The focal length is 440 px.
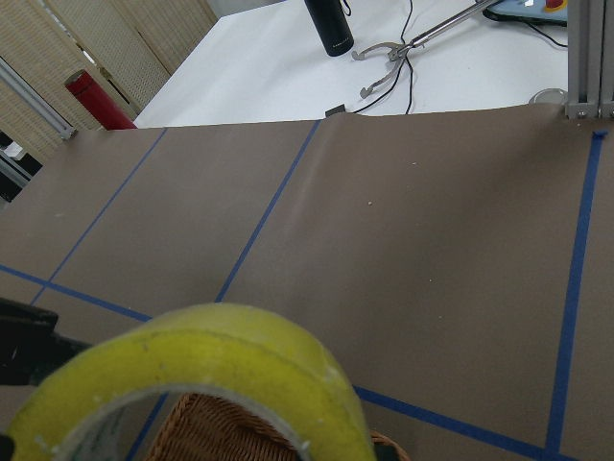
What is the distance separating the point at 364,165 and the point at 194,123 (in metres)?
0.681

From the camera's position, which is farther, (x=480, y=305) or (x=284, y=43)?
(x=284, y=43)

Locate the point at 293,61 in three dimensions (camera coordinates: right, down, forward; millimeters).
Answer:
(-36, -429, 1137)

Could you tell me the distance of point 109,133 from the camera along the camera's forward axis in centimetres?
109.5

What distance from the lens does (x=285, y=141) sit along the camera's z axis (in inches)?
29.45

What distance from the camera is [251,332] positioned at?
136mm

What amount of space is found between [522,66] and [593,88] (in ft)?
1.053

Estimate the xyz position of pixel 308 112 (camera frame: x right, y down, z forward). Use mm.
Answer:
(3, -252, 962)

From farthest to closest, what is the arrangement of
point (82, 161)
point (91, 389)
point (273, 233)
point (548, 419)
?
point (82, 161)
point (273, 233)
point (548, 419)
point (91, 389)

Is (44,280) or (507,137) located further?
(44,280)

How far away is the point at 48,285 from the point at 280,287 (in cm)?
49.4

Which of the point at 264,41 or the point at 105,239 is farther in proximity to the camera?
the point at 264,41

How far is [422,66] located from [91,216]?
726 millimetres

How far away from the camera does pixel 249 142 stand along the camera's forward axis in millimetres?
795

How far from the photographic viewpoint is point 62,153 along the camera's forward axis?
1150 millimetres

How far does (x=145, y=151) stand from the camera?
953 mm

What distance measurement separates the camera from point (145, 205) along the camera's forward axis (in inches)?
32.22

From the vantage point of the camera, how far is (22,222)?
1005 mm

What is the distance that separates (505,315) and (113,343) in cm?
37.9

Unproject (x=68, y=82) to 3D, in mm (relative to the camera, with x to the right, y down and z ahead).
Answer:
(-585, -360, 1082)

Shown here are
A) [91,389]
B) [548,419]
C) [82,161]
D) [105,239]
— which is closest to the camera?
[91,389]

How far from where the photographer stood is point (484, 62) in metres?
0.815

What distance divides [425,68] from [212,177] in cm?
47.2
